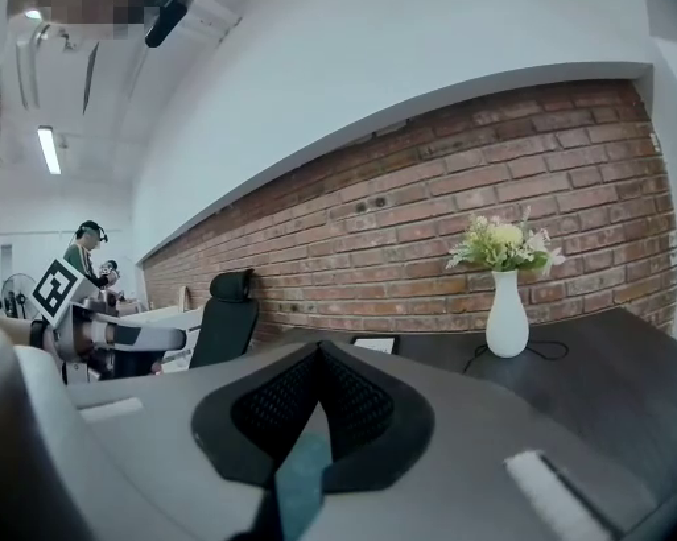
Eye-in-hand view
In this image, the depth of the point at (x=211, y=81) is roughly 828 mm.
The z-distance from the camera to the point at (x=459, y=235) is 525 mm.
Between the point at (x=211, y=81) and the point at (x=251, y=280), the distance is 1377 mm.
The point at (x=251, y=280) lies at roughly 1007 mm from the camera.
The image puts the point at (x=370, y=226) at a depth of 653 mm.
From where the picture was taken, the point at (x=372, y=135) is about 587 mm away.
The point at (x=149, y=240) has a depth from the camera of 1819 mm.
